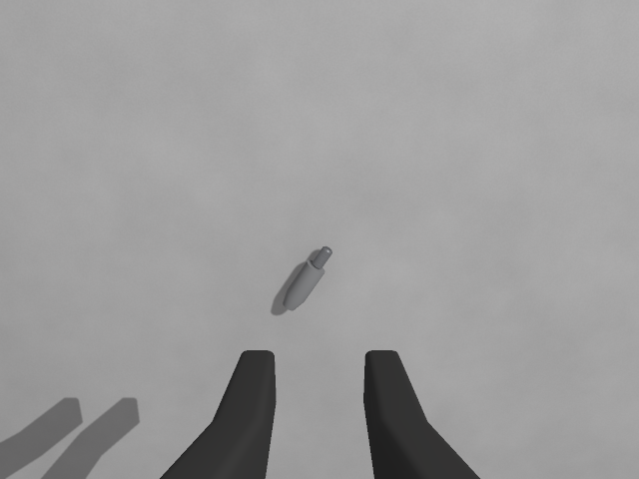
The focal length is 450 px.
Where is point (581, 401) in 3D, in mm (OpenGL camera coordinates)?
(149, -92, -257)

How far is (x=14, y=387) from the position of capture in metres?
0.245

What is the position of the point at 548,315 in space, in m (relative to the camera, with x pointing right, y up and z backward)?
(0.120, -0.040, -0.236)

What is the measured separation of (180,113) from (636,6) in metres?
0.193

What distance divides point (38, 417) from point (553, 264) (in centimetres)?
28.8

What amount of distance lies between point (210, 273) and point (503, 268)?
146 mm

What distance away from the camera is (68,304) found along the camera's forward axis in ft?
0.748

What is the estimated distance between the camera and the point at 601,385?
0.254m

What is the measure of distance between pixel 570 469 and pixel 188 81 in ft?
1.003

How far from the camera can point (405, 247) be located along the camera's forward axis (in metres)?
0.221

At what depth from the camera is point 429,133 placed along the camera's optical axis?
201 millimetres

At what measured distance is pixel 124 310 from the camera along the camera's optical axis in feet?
0.754

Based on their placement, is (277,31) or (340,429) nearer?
(277,31)

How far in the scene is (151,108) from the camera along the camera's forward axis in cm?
19.4

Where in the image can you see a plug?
(307, 279)

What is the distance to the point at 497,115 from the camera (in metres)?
0.199

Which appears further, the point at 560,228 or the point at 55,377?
the point at 55,377
